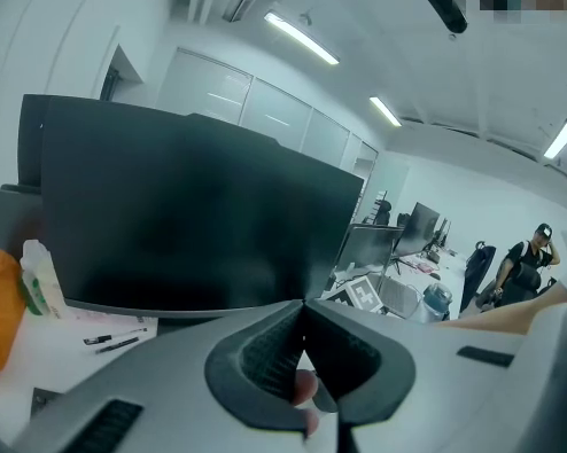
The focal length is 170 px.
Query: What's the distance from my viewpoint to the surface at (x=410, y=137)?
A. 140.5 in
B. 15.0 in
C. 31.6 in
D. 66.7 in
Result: A
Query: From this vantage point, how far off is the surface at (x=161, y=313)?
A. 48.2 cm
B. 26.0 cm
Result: B
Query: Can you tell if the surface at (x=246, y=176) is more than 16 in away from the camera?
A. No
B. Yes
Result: A
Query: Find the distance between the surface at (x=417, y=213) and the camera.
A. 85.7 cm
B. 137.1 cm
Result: A
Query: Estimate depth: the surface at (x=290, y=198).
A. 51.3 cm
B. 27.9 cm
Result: B
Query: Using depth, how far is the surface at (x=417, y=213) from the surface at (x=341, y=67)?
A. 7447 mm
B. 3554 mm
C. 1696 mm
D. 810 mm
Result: B
